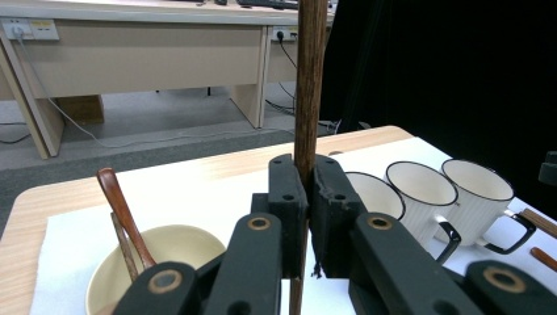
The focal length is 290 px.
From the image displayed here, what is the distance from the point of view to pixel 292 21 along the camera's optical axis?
164.1 cm

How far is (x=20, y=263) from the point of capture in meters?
0.335

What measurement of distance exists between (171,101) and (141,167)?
860 millimetres

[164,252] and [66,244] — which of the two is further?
[66,244]

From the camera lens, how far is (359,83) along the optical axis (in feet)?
5.329

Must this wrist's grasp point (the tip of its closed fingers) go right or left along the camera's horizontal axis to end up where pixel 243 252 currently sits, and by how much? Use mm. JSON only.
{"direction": "left", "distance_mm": 17}

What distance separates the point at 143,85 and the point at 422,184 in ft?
4.956

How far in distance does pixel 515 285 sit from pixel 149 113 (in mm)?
2210

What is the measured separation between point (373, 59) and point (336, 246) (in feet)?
5.376

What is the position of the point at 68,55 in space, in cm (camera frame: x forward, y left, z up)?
(128.7, 95.2, 46.8)

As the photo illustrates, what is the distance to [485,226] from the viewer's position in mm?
371

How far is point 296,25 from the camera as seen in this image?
1.668 metres

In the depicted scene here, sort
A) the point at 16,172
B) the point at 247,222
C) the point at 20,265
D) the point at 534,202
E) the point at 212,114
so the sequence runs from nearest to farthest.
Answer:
the point at 247,222, the point at 20,265, the point at 534,202, the point at 16,172, the point at 212,114

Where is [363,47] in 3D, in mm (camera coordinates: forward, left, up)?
(1532, -462, 596)

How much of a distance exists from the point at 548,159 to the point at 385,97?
129.1cm

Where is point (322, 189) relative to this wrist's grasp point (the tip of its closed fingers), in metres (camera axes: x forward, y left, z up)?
(-0.028, -0.004, -0.002)

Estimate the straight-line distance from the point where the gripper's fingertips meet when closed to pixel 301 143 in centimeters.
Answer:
2.2

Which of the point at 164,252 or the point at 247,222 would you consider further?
the point at 164,252

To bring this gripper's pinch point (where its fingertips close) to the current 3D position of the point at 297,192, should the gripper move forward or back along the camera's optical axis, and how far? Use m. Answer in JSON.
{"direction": "back", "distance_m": 0.031}

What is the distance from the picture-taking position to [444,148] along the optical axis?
4.393 ft

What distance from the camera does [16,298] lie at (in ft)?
0.995

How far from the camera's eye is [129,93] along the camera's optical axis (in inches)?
87.83

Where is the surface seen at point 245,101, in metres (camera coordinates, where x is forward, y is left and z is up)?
(2.084, 0.239, 0.413)

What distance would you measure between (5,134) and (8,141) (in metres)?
0.081

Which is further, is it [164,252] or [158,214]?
[158,214]

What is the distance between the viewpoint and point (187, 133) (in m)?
1.851

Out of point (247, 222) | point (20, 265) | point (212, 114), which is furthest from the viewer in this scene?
point (212, 114)
